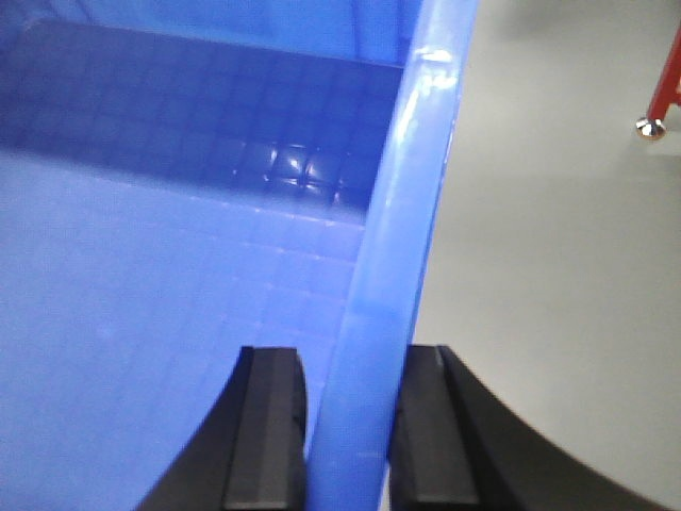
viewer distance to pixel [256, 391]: 95mm
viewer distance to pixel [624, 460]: 1140mm
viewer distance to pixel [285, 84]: 335mm
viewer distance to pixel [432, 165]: 154mm
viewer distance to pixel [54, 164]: 329mm
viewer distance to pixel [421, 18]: 193mm
